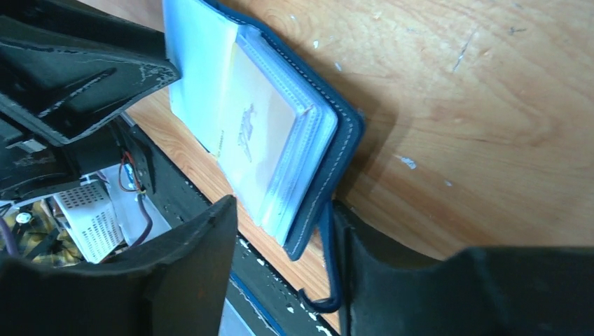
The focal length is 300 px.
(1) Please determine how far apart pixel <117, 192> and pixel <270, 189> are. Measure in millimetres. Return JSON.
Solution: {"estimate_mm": 643}
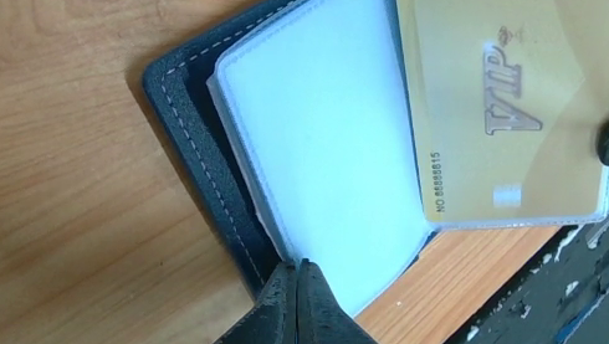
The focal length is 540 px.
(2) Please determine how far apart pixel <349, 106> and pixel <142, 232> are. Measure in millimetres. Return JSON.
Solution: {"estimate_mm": 64}
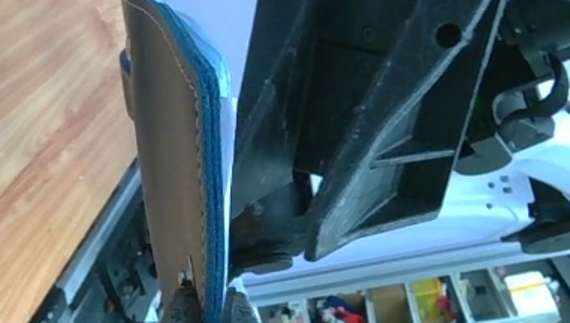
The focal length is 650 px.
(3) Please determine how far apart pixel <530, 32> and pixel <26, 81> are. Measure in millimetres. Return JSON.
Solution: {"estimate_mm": 297}
